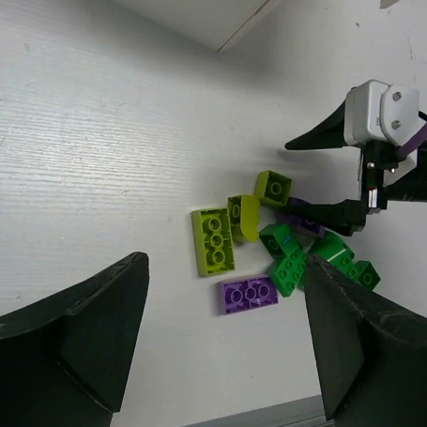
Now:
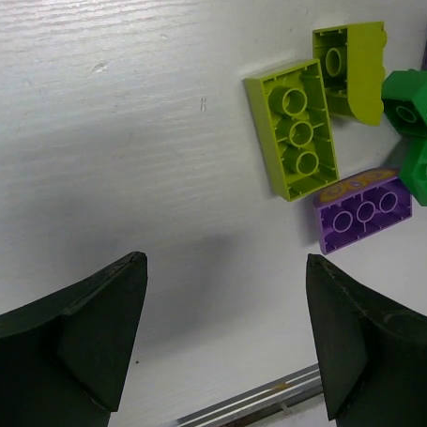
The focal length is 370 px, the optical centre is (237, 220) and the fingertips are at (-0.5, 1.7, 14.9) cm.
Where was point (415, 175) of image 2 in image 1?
[277, 275]
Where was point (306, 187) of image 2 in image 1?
[216, 270]
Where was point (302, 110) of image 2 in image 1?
[218, 229]
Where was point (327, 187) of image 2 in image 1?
[228, 276]
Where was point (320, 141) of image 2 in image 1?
[226, 248]
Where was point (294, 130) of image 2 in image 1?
[213, 238]
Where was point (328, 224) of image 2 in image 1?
[228, 296]
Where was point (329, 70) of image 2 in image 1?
[233, 214]
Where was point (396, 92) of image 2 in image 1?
[267, 231]
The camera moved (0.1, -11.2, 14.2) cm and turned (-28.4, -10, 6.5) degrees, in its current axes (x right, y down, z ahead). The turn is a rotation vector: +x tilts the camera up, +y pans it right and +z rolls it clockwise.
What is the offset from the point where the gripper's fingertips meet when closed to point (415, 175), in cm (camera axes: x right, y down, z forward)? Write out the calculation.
In image 1: (277, 275)
Lens distortion: small
Without the rotation = (277, 275) rotated by (28.4, 10, -6.5) degrees = (345, 75)
Shift in y = 75 − 175 = -100 px
Pixels from centre = 75 − 220 = -145 px
Depth = (focal length × move down − pixels from centre × move ahead) ÷ shift = (370 × (-11.2) − (-145) × 14.2) ÷ (-100) = (-4144 − (-2059)) ÷ (-100) = -2085 ÷ (-100) = 20.9 cm
Right of the camera = (x − centre x) × depth ÷ focal length = (415 − 237) × 20.9 ÷ 370 = 10.1 cm
Down from the camera = (y − centre y) × depth ÷ focal length = (175 − 220) × 20.9 ÷ 370 = -2.5 cm
Offset = (right, down, depth) − fingertips = (10.1, -2.5, 20.9) − (-0.5, 1.7, 14.9) = (10.6, -4.2, 6.0) cm
Between the fingers? no
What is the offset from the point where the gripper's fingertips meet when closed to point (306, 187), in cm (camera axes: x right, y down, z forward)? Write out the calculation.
In image 1: (216, 270)
Lens distortion: small
Without the rotation = (216, 270) rotated by (28.4, 10, -6.5) degrees = (278, 78)
Shift in y = 78 − 187 = -109 px
Pixels from centre = 78 − 220 = -142 px
Depth = (focal length × move down − pixels from centre × move ahead) ÷ shift = (370 × (-11.2) − (-142) × 14.2) ÷ (-109) = (-4144 − (-2016.4)) ÷ (-109) = -2127.6 ÷ (-109) = 19.5 cm
Right of the camera = (x − centre x) × depth ÷ focal length = (306 − 237) × 19.5 ÷ 370 = 3.6 cm
Down from the camera = (y − centre y) × depth ÷ focal length = (187 − 220) × 19.5 ÷ 370 = -1.7 cm
Offset = (right, down, depth) − fingertips = (3.6, -1.7, 19.5) − (-0.5, 1.7, 14.9) = (4.1, -3.4, 4.6) cm
Between the fingers? no
